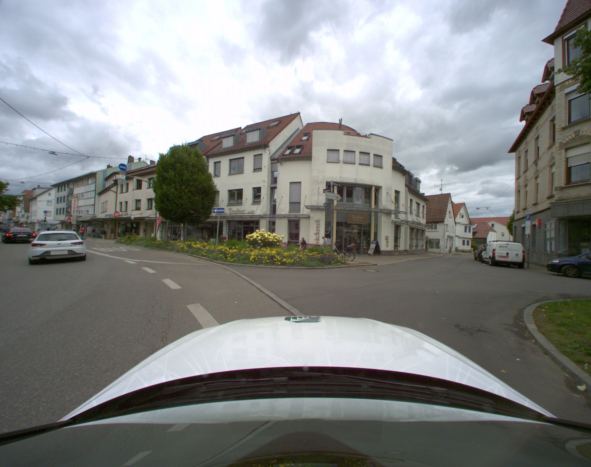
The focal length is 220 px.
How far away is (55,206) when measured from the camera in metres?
53.4

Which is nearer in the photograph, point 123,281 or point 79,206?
point 123,281

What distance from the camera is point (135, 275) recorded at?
286 inches

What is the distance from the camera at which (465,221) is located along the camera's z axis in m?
45.5

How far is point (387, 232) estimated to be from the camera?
804 inches

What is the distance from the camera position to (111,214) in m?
32.3

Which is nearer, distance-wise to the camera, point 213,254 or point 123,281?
point 123,281

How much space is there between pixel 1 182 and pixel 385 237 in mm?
60869

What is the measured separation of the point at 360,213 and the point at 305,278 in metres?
13.4

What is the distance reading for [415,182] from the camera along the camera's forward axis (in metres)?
27.9

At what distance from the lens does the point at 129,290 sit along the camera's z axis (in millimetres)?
5376

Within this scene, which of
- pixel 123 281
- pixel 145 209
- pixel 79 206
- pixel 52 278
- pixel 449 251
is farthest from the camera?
pixel 79 206

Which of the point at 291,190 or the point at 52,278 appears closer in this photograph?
the point at 52,278

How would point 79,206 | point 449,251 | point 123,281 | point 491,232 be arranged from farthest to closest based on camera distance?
point 491,232 → point 79,206 → point 449,251 → point 123,281

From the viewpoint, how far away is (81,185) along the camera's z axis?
44434 mm

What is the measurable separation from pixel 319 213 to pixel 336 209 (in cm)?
154

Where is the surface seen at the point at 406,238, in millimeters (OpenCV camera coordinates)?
(11557, 659, 23969)

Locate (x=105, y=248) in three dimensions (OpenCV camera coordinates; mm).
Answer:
(-15151, 1238, 17265)

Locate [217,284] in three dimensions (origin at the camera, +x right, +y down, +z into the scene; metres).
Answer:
(-2.35, 1.46, 6.33)

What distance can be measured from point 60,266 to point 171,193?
890 cm

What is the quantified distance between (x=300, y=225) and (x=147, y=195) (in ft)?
76.6

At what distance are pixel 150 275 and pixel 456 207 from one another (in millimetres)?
53884

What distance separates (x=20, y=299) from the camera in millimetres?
4693
